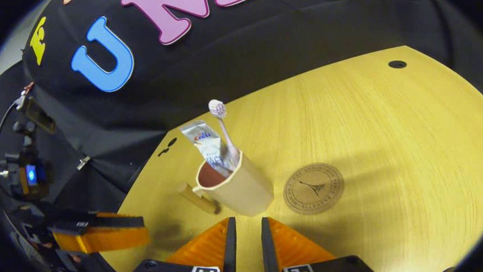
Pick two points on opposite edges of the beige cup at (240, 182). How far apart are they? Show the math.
Real span ≈ 11.8 cm
Edges: (200, 165), (273, 196)
Apparent span = √((273 − 200)² + (196 − 165)²) = 79 px
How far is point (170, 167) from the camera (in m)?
0.598
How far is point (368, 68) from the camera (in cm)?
35.2
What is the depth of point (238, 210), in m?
0.248
